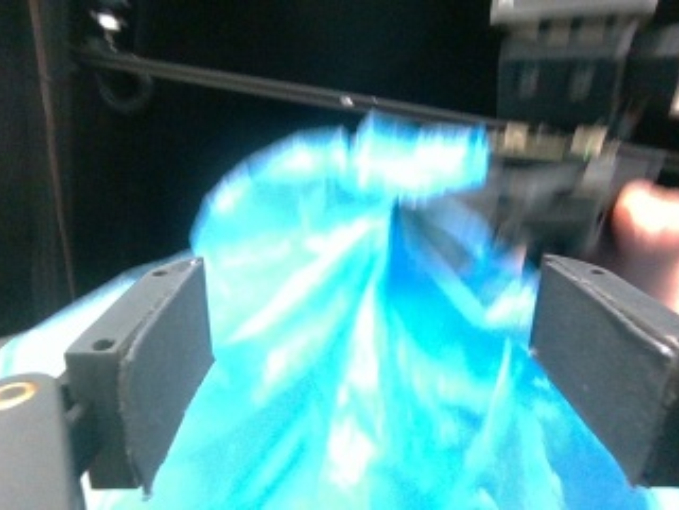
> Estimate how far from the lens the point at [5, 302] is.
143.3 cm.
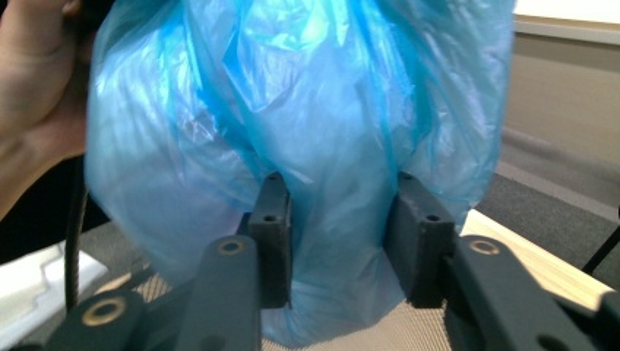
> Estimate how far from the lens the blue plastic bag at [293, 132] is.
8.9 cm.
